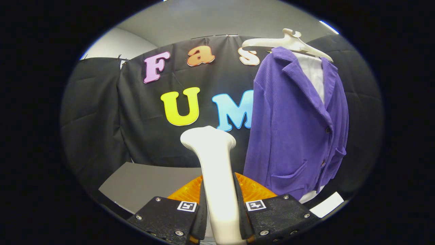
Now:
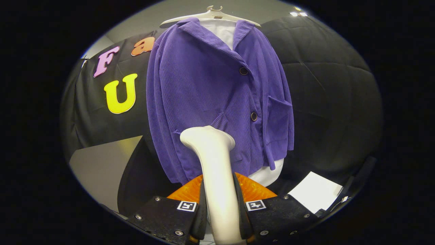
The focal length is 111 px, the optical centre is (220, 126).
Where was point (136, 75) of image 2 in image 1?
[198, 89]
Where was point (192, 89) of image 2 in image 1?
[295, 145]
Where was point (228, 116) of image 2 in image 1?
[309, 163]
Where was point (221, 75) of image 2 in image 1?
[315, 133]
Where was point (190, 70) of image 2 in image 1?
[297, 129]
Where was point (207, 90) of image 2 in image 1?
[304, 145]
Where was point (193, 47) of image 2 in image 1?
[301, 105]
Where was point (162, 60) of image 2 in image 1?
[276, 115]
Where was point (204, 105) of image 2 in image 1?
[299, 157]
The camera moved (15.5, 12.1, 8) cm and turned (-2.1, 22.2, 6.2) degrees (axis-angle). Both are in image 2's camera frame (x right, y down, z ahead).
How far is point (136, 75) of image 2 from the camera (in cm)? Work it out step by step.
Same point in image 1: (198, 89)
Lens distortion: too large to triangulate
Depth ≈ 55.1 cm
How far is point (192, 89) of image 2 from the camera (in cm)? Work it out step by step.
Same point in image 1: (295, 145)
Lens distortion: too large to triangulate
Depth ≈ 21.8 cm
